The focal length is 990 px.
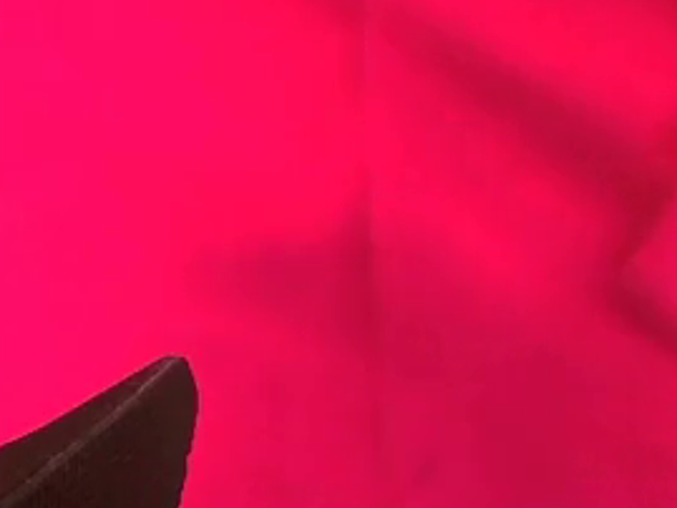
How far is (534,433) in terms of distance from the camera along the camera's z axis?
0.676 feet

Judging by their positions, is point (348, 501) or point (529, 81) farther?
point (348, 501)

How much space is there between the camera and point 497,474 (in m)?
0.211

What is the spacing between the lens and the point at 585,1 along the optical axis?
0.591ft

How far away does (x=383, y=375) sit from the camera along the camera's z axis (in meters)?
0.211

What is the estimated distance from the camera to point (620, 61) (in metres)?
0.181

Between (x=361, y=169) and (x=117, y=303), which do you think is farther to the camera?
(x=117, y=303)

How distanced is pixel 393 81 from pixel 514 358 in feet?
0.201

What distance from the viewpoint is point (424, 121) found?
7.64 inches

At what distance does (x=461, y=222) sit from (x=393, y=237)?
1.5 centimetres

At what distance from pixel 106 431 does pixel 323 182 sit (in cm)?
9.8

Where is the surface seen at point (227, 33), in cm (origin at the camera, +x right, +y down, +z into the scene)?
(-2.2, -4.4, 20.2)

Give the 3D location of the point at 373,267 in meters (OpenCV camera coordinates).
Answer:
(0.008, 0.003, 0.205)

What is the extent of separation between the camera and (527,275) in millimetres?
196

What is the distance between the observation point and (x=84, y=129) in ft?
0.707

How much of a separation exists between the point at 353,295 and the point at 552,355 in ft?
0.142

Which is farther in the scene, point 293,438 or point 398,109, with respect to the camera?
point 293,438

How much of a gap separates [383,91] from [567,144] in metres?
0.038

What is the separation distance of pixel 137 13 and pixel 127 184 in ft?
0.118

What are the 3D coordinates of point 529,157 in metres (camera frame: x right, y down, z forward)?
(0.037, -0.019, 0.191)

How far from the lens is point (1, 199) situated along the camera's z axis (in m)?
0.225
